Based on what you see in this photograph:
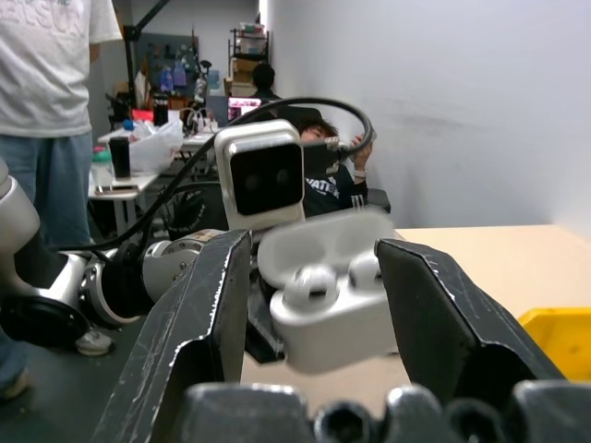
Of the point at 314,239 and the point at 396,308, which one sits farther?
the point at 314,239

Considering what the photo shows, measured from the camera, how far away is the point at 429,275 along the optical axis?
72mm

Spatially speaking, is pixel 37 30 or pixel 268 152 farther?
pixel 37 30

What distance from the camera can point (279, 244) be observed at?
172 mm

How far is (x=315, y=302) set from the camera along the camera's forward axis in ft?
0.487

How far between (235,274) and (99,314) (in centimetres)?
26.5

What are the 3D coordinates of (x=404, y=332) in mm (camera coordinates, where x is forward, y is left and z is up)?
(84, -26, -26)

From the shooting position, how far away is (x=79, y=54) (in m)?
1.039

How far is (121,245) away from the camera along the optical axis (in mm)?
294

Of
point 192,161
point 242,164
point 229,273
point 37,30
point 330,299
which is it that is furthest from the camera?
point 37,30

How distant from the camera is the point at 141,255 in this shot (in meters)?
0.284

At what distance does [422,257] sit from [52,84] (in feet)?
3.988

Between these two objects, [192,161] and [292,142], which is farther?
[192,161]

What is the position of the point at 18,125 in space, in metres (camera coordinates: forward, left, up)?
(0.994, 0.752, 0.264)

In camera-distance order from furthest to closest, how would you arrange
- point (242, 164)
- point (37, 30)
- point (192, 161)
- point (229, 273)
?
1. point (37, 30)
2. point (192, 161)
3. point (242, 164)
4. point (229, 273)

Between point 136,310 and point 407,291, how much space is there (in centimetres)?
26.4

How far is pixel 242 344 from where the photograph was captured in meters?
0.075

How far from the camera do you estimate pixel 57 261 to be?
0.926 feet

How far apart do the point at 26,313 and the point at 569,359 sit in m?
0.461

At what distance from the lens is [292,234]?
17.4 cm

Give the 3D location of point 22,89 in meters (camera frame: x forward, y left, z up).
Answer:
(0.968, 0.720, 0.351)

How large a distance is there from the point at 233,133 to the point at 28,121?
110.5cm

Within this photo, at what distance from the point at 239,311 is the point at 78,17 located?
4.085 feet
